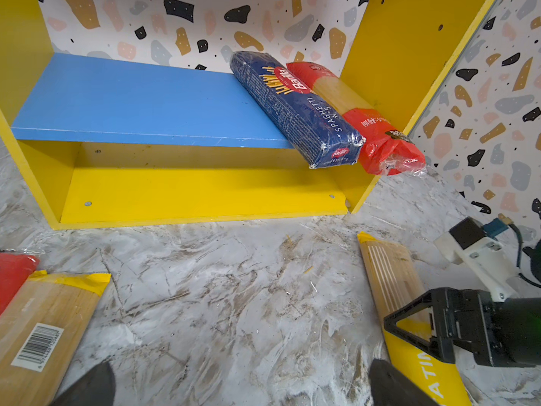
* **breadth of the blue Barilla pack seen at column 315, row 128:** 6.0 centimetres
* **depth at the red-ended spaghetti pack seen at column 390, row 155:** 32.3 centimetres
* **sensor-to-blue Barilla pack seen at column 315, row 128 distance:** 29.5 centimetres
